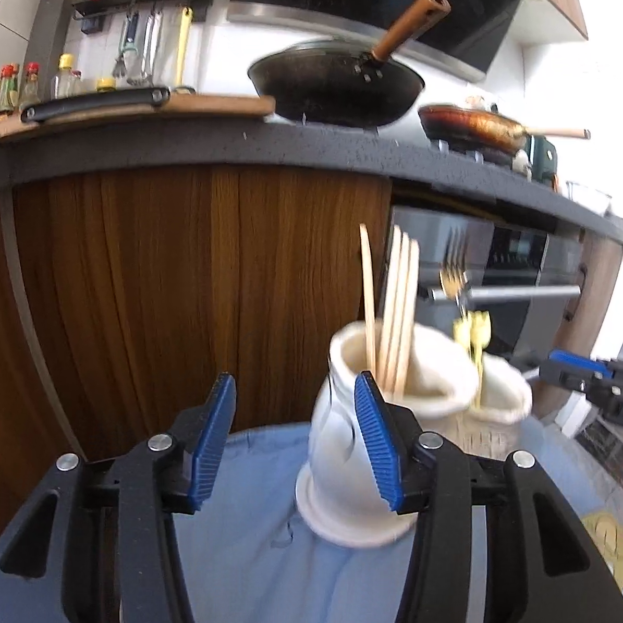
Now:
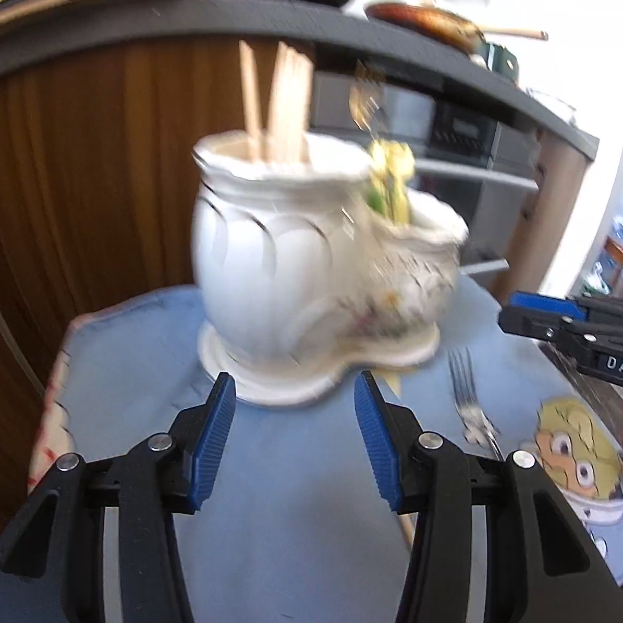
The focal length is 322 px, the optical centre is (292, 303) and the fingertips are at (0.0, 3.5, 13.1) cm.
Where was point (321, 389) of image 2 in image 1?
[400, 533]
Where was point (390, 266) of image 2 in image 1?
[470, 442]
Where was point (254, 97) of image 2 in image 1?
[372, 293]
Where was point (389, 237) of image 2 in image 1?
[472, 420]
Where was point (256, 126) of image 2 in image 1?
[373, 323]
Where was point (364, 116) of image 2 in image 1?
[456, 291]
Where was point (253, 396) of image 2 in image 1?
[342, 539]
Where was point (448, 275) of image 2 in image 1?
[512, 440]
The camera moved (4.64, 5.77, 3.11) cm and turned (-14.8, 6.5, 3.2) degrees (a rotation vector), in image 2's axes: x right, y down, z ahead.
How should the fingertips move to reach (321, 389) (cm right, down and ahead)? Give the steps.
In image 1: (400, 533)
Lens distortion: too large to triangulate
Depth ≈ 19.7 cm
Right of the camera ≈ 1.9 cm
Down from the camera ≈ 5.4 cm
From the fingertips = (right, down, depth) - fingertips = (1.9, 5.4, 19.7) - (0.0, 3.5, 13.1) = (1.9, 1.9, 6.6) cm
Between the fingers? no
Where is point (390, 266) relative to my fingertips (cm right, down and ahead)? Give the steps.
In image 1: (470, 442)
Lens distortion: too large to triangulate
Depth ≈ 17.4 cm
Right of the camera ≈ 5.5 cm
Down from the camera ≈ -2.1 cm
From the fingertips = (right, down, depth) - fingertips = (5.5, -2.1, 17.4) - (0.0, 3.5, 13.1) = (5.5, -5.6, 4.3) cm
Between the fingers? no
